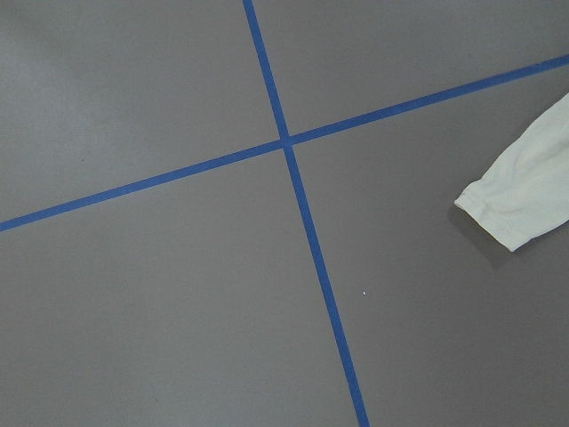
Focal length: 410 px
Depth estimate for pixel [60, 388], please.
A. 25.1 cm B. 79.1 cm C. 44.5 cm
C
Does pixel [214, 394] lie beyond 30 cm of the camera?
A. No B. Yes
B
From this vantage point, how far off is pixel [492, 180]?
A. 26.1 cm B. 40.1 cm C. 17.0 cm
B
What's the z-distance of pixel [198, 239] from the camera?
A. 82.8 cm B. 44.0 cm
B
